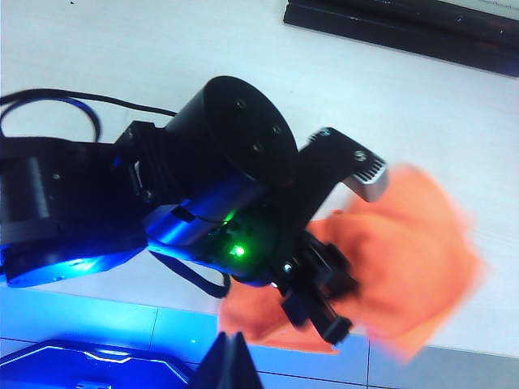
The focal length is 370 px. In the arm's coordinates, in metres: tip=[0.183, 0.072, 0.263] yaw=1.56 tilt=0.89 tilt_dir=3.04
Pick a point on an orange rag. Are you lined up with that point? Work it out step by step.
Orange rag: at (404, 243)
Going straight down, the gripper lands at: (224, 325)
Offset right in the picture ≈ 0.155 m
Offset up in the picture ≈ 0.072 m
Picture right, in the arm's axes = (cos(yaw), sin(yaw)) = (cos(1.56), sin(1.56)) = (0.011, 1.000)
Picture up, in the arm's axes = (-sin(yaw), cos(yaw)) = (-1.000, 0.011)
Move = offset right × picture right + offset up × picture up = 0.155 × (0.011, 1.000) + 0.072 × (-1.000, 0.011) = (-0.070, 0.156) m
Target = tip + move = (0.183, 0.072) + (-0.070, 0.156) = (0.113, 0.228) m
Length of the move = √((-0.070)² + 0.156²) = 0.171 m
Lined up (within 0.02 m)? 0.171 ≥ 0.02, so no
